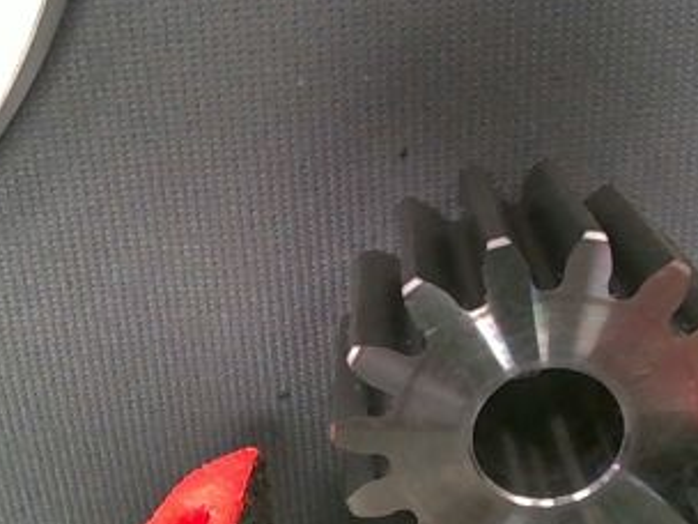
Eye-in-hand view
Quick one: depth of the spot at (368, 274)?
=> 9.8 cm
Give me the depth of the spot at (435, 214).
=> 9.9 cm
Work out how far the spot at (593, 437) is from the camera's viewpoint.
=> 8.4 cm
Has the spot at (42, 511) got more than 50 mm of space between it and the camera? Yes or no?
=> yes
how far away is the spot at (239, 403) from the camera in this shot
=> 11.2 cm
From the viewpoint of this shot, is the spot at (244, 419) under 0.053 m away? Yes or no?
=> no
